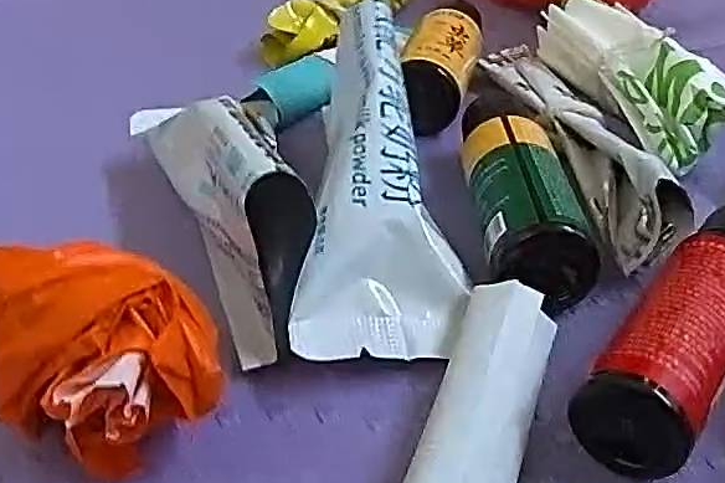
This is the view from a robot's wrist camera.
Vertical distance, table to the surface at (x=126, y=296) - 3.6 centimetres
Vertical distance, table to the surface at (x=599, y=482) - 0.0 centimetres
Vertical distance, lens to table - 11.5 centimetres
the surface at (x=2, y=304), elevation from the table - 3.4 centimetres
